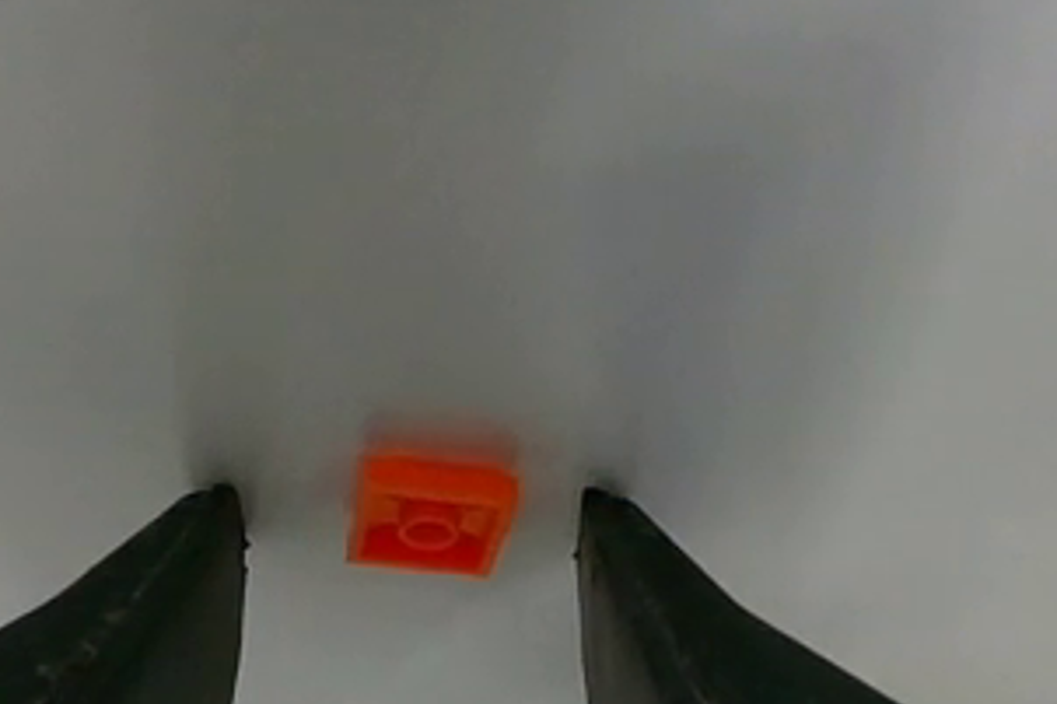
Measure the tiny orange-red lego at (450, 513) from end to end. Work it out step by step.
Physical size ≈ 1.6 cm
Endpoints: (354, 502), (510, 521)
Size in pixels = √((510 - 354)² + (521 - 502)²) = 157 px
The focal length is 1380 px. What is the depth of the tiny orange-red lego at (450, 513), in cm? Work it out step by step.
Depth = focal length × physical size / size in pixels = 1380 × 1.6 / 157 = 14.1 cm
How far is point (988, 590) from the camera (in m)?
0.16
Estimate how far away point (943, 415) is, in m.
0.13
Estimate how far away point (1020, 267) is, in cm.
11.4
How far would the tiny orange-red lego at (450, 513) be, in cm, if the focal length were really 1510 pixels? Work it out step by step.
Depth = focal length × physical size / size in pixels = 1510 × 1.6 / 157 = 15.4 cm
